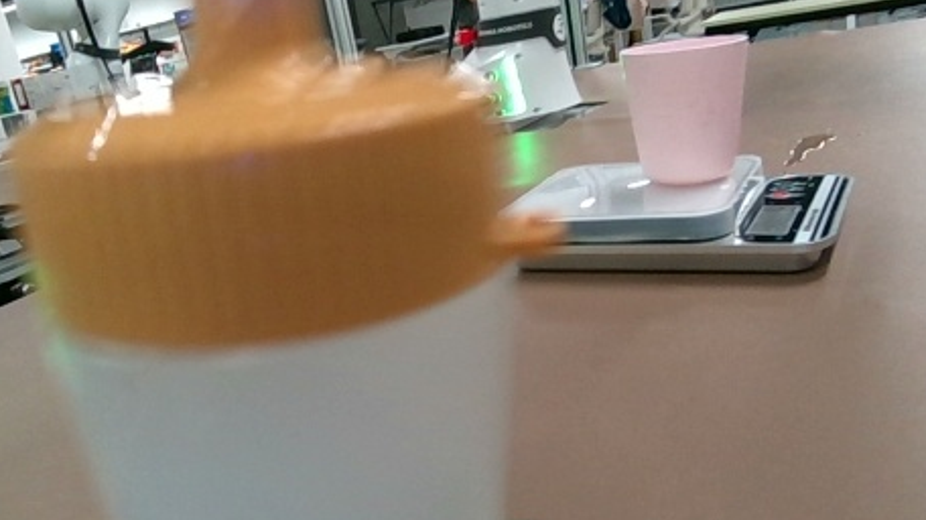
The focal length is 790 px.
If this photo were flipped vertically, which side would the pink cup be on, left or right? Right.
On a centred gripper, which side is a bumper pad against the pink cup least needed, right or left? Left.
